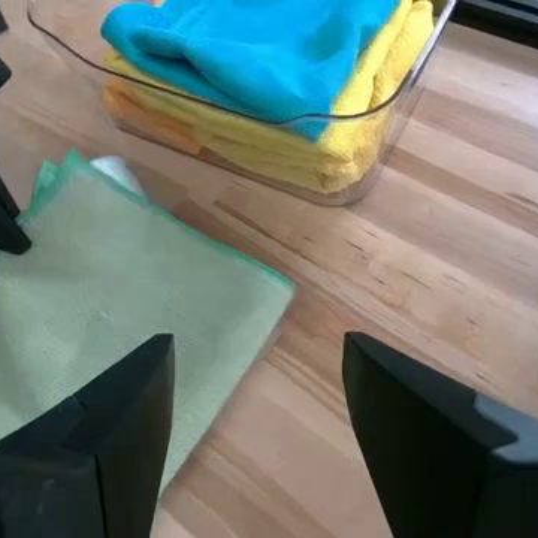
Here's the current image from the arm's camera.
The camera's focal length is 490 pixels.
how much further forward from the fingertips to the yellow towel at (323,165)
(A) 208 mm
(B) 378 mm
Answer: (A)
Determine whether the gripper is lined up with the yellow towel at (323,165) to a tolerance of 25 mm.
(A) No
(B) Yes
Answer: (A)
